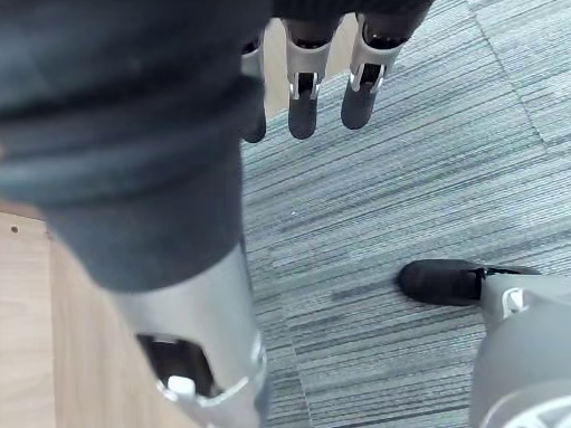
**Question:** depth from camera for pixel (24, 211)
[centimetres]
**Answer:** approx. 68.0 centimetres

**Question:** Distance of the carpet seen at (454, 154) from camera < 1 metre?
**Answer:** yes

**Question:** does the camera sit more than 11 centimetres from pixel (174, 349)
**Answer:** no

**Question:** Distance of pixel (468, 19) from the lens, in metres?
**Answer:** approx. 0.604 metres

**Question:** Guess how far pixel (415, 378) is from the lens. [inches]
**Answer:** approx. 20.7 inches

